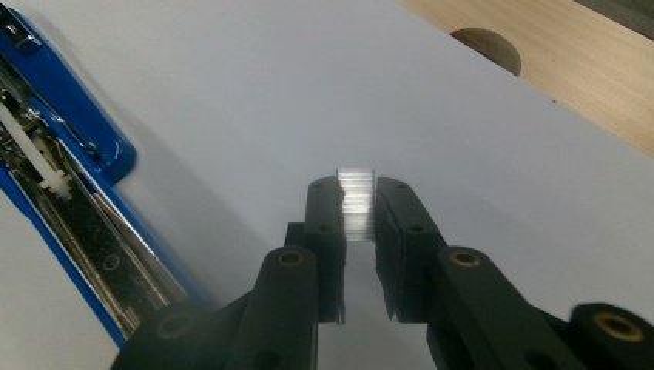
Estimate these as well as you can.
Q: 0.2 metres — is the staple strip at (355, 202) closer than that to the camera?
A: yes
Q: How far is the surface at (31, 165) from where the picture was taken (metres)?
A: roughly 0.119 metres
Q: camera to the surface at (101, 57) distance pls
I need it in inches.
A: roughly 7.0 inches
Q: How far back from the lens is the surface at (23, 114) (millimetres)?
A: roughly 129 millimetres
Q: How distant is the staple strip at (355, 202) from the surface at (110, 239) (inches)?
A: roughly 3.1 inches
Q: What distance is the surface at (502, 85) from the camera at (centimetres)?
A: roughly 17.0 centimetres
